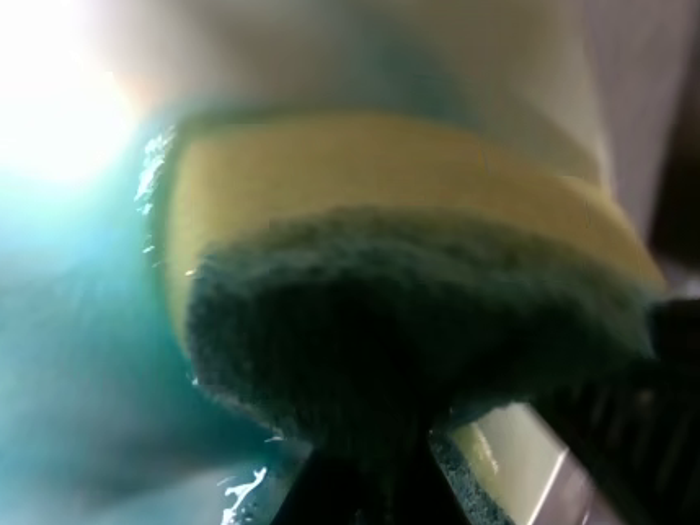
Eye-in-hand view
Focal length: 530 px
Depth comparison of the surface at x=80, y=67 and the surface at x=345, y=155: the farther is the surface at x=345, y=155.
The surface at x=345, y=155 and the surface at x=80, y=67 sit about 37 mm from each other.
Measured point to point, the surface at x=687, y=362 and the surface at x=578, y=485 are 124 mm apart.
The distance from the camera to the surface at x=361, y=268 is 81 mm.
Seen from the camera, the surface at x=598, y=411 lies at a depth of 99 mm.
